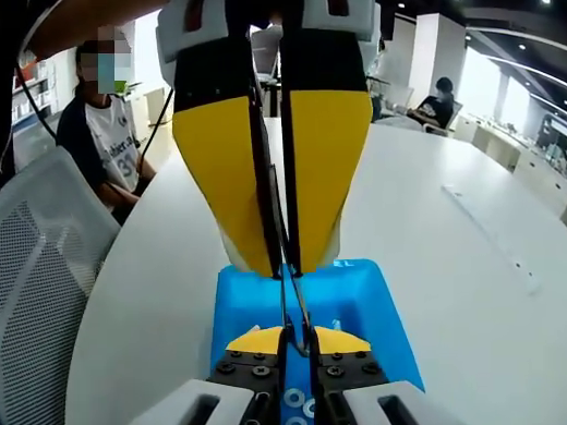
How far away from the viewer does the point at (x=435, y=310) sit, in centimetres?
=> 18.1 centimetres.
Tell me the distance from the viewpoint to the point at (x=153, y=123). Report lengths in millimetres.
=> 3426 millimetres.
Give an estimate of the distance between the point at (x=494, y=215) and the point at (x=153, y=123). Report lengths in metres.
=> 4.451 metres.
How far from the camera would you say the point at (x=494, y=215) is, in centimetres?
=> 32.3 centimetres.
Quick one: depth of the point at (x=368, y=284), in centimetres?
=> 16.8 centimetres.
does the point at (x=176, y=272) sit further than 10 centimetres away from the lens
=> Yes.
